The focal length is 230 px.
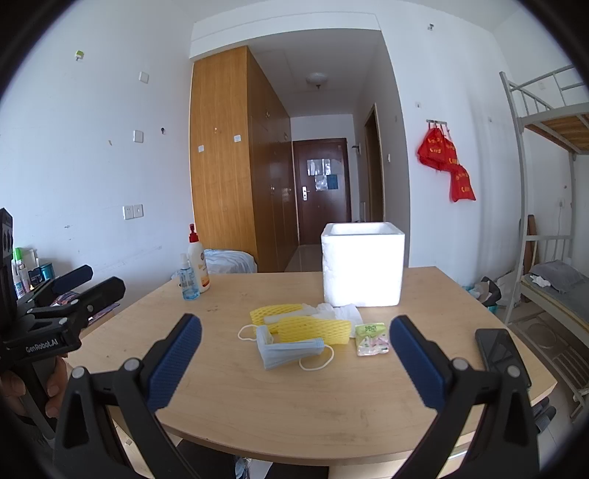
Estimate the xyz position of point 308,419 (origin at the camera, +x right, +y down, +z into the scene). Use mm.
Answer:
(15, 199, 210)

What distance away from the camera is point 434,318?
37.9 centimetres

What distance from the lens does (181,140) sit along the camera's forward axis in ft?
5.30

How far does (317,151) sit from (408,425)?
4.31 meters

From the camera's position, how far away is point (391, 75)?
1353 millimetres

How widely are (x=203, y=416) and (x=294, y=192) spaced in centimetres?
407.2

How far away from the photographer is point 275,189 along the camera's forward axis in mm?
2670

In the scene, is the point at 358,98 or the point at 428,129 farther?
the point at 358,98

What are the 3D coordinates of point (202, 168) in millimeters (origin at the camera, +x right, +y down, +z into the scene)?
(-827, -729, 1789)

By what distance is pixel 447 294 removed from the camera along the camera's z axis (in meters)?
0.46

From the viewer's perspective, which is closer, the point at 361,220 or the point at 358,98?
the point at 358,98

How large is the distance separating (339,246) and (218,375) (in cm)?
32.2

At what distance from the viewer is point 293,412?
224 millimetres

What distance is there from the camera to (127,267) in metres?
1.12

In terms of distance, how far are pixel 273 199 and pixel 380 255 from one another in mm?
2207

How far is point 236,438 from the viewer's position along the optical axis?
181 mm

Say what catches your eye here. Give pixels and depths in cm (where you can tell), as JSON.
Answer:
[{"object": "small packet", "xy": [371, 337], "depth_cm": 33.3}, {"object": "phone", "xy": [503, 353]}, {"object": "open white foam box", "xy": [362, 266], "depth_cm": 44.4}]

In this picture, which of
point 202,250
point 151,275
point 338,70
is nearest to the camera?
point 202,250
